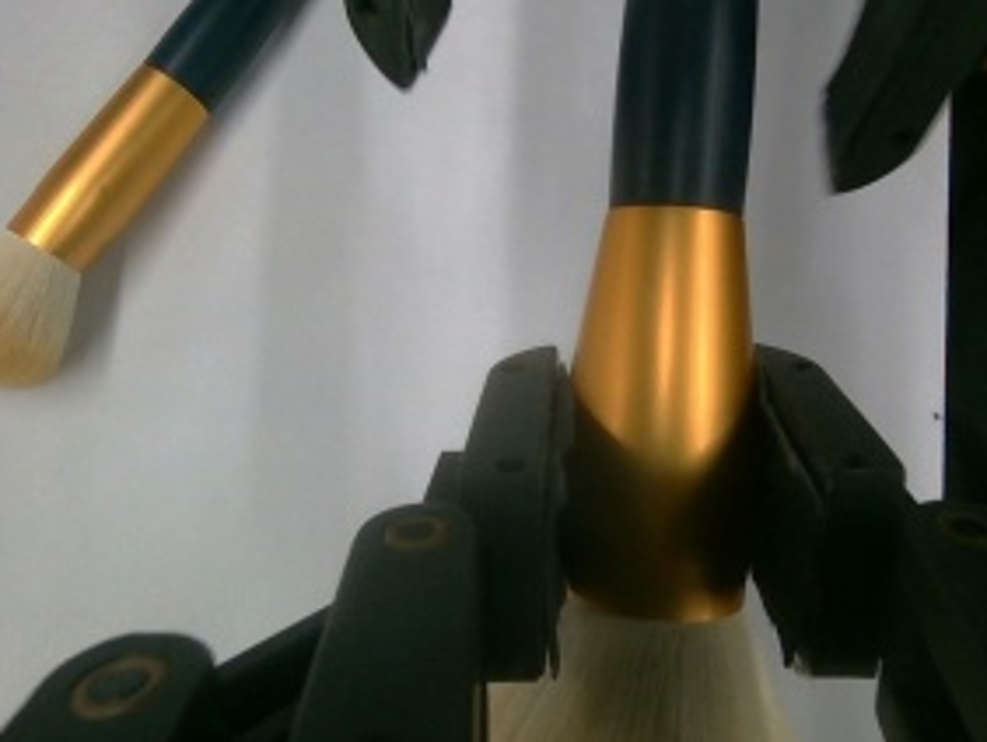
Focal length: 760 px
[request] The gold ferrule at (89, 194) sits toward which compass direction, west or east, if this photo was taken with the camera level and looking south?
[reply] east
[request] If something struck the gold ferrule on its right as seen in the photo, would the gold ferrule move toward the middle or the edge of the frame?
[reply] the edge
